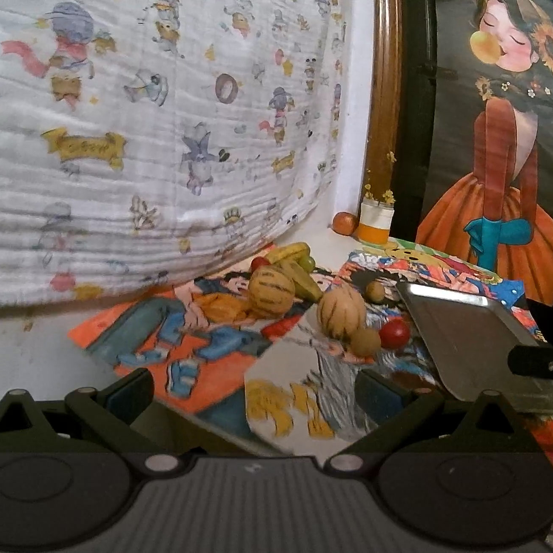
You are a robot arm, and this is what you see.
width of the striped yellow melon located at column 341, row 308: 5 cm
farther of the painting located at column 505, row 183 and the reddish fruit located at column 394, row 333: The painting
